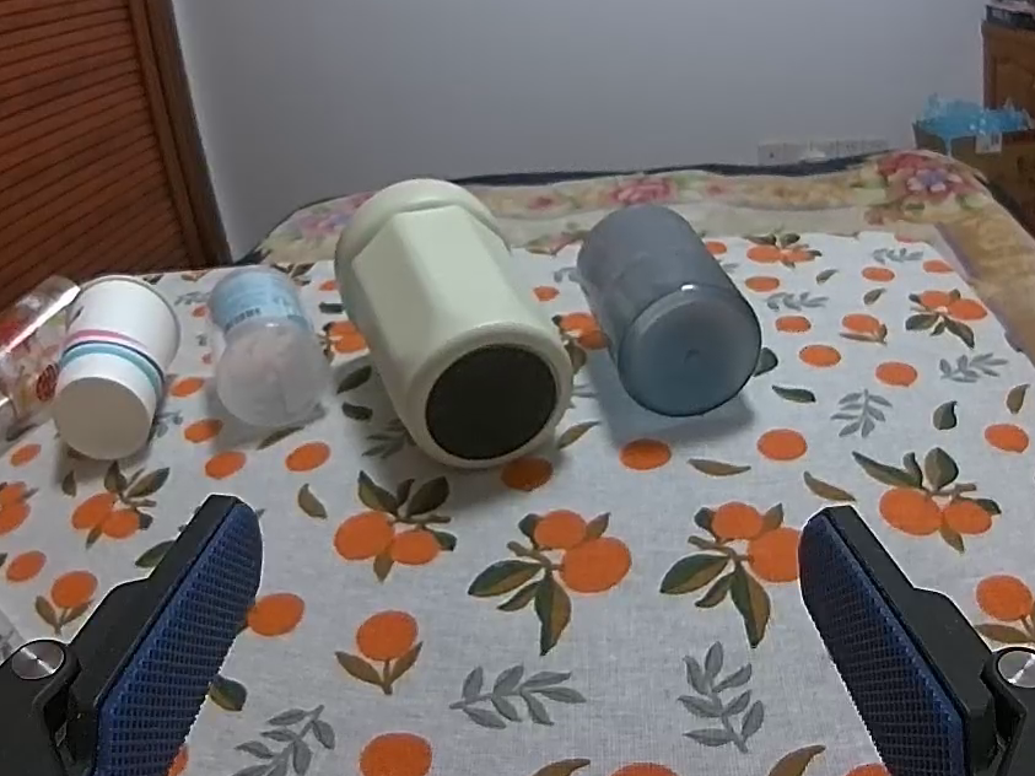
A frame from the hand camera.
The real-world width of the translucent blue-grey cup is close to 5.8 centimeters.
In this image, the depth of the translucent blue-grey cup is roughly 29.8 centimeters.
